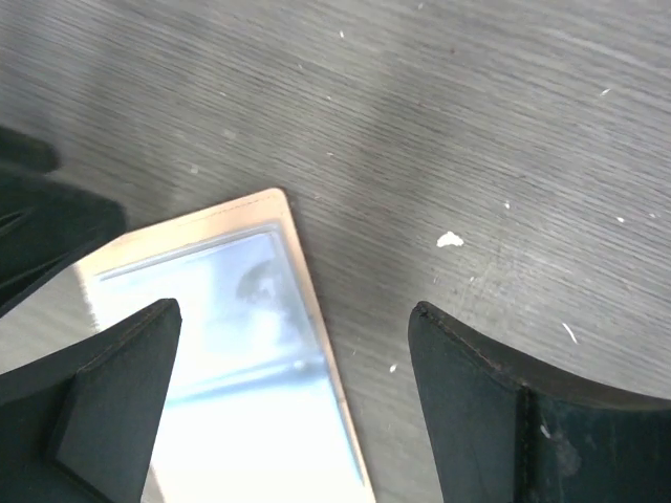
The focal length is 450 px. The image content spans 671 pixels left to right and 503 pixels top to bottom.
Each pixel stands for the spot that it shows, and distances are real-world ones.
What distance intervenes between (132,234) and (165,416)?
3.69 inches

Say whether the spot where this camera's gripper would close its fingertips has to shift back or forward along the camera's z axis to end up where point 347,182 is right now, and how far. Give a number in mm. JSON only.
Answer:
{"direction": "forward", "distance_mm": 52}

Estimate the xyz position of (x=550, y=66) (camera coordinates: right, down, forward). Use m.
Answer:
(0.086, -0.074, 0.188)

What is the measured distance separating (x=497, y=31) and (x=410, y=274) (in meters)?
0.105

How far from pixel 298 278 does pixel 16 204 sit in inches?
4.47

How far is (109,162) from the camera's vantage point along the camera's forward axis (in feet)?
0.676

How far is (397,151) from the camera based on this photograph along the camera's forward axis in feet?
0.645

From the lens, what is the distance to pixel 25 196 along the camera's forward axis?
0.136 m

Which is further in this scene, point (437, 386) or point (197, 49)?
point (197, 49)

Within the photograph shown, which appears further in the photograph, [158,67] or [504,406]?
[158,67]

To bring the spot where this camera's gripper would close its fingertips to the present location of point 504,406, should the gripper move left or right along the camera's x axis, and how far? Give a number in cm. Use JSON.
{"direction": "right", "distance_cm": 4.5}

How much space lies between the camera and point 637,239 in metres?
0.195

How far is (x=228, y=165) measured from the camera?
0.202 metres

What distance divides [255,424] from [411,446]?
0.076 m

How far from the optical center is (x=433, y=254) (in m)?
0.202

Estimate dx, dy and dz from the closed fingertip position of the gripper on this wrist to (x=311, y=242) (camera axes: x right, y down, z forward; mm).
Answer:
(4, -24, 56)

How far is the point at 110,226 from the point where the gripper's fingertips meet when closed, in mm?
78

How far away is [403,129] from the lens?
0.640 feet

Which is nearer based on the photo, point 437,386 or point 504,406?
point 504,406

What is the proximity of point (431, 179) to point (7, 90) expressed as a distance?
203 millimetres

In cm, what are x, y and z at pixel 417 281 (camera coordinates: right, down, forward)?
(3.6, 1.3, 20.4)

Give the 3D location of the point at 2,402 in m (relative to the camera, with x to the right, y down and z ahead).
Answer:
(-0.049, 0.022, 0.062)

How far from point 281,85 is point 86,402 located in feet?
0.506

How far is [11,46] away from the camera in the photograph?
0.201m

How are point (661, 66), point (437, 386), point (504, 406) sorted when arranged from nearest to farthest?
point (504, 406) → point (437, 386) → point (661, 66)

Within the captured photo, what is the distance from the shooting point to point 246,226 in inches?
8.07

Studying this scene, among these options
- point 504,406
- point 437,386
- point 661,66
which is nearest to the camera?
point 504,406
